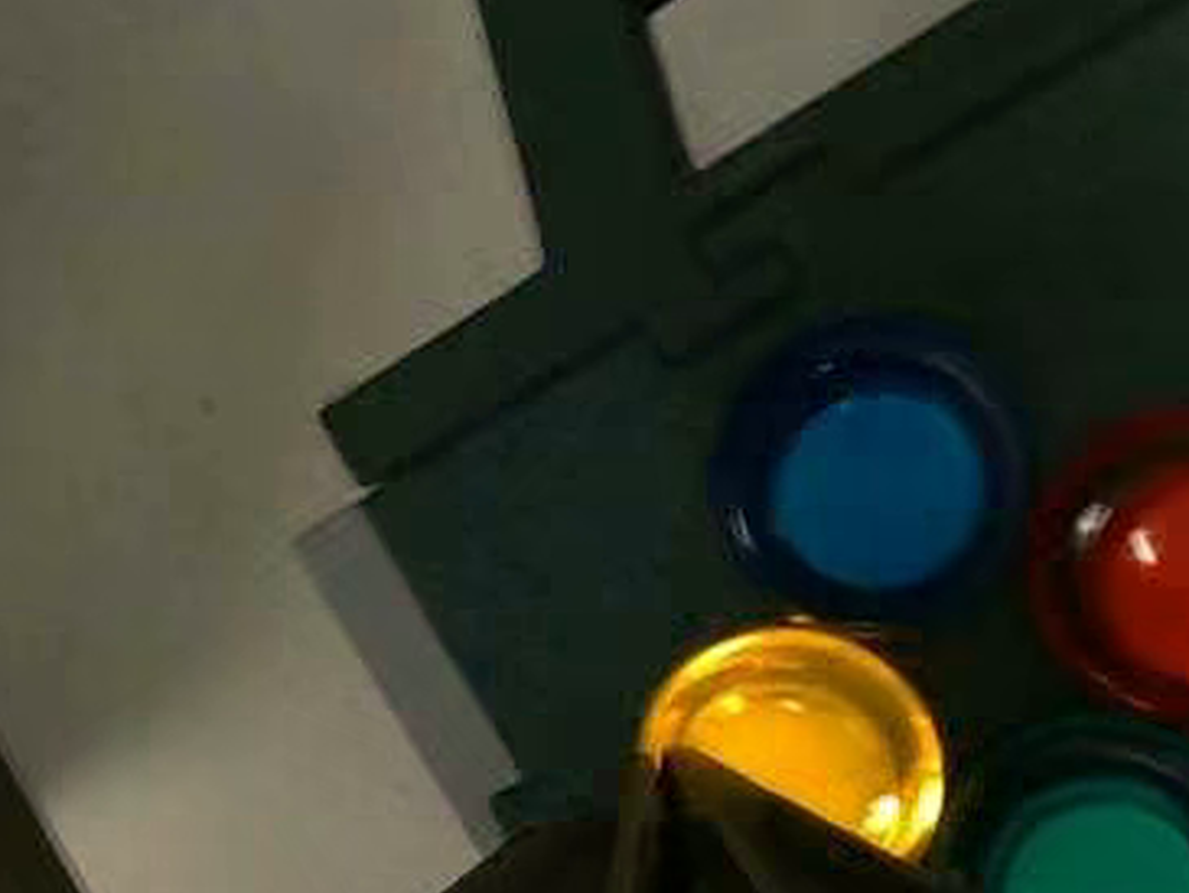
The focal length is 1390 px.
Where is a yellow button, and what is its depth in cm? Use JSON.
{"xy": [799, 738], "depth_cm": 14.4}
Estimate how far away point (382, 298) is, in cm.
23.6
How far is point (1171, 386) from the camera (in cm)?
13.6
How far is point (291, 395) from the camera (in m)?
0.24
